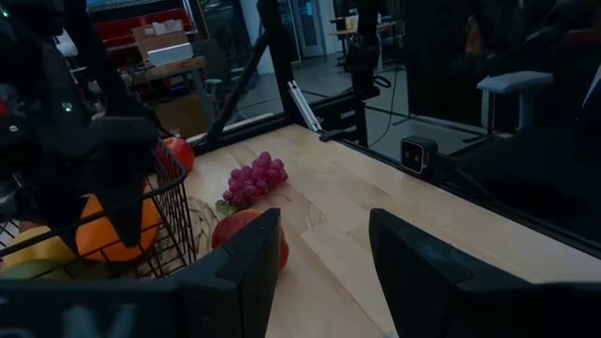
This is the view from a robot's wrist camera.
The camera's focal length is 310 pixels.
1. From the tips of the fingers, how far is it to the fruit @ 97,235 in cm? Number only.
27.2
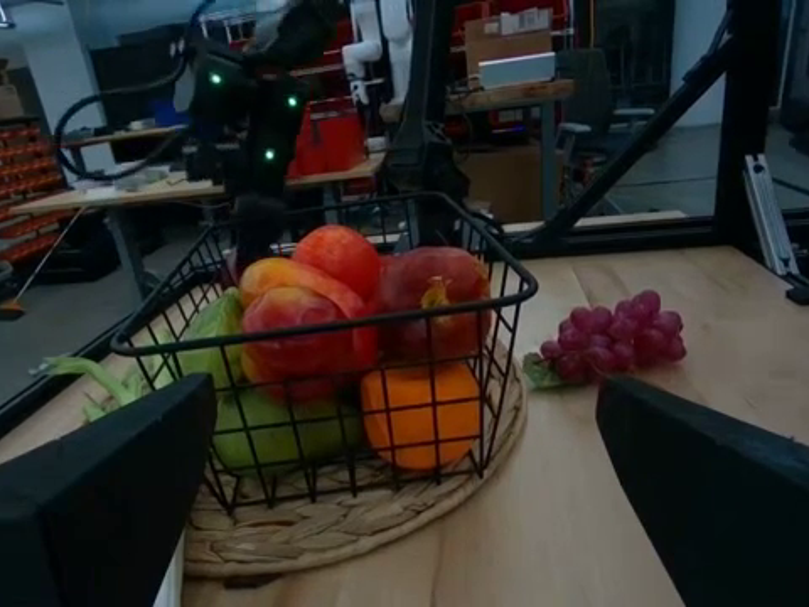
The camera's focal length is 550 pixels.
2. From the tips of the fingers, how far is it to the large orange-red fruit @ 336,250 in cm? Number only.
28.3
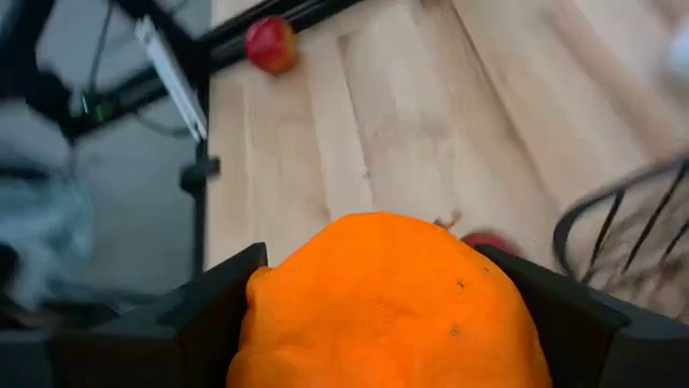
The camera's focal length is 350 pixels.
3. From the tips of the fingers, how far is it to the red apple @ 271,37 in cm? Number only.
37.2
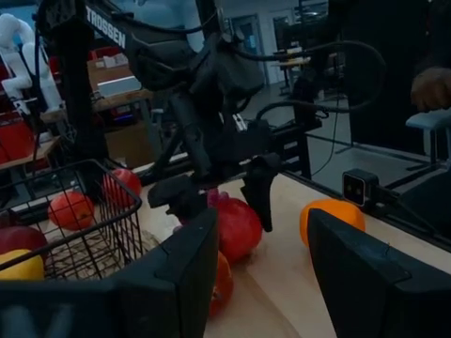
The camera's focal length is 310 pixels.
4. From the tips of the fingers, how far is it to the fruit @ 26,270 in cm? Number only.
37.4
